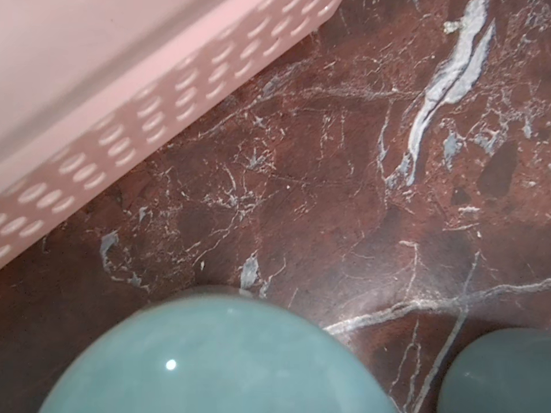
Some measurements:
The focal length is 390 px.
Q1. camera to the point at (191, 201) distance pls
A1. Depth: 0.172 m.

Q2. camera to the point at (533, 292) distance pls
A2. Depth: 0.200 m.

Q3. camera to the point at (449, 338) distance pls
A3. Depth: 0.189 m.

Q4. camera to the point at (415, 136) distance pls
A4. Depth: 0.198 m.

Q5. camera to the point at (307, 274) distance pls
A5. Depth: 0.179 m.

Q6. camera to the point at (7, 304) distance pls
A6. Depth: 0.149 m.

